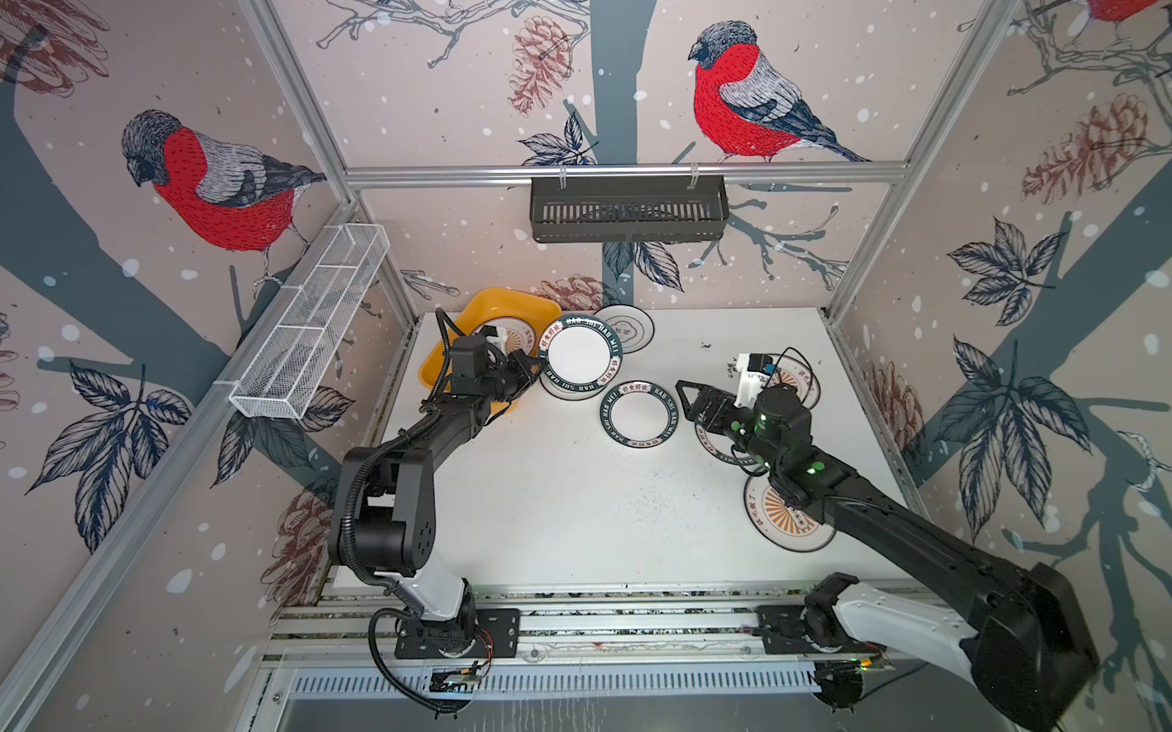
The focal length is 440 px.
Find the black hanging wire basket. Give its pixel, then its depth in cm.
(696, 208), 95.7 cm
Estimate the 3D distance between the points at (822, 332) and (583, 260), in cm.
66.8
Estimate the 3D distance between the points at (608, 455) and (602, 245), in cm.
51.7
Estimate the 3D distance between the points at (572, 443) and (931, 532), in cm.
65.0
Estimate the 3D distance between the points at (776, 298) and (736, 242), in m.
0.228
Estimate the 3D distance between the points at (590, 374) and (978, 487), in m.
0.731
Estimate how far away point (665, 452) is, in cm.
96.0
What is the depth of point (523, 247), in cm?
111.4
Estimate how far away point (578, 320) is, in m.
0.960
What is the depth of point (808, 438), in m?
0.605
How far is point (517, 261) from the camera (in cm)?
113.5
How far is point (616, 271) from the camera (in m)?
1.172
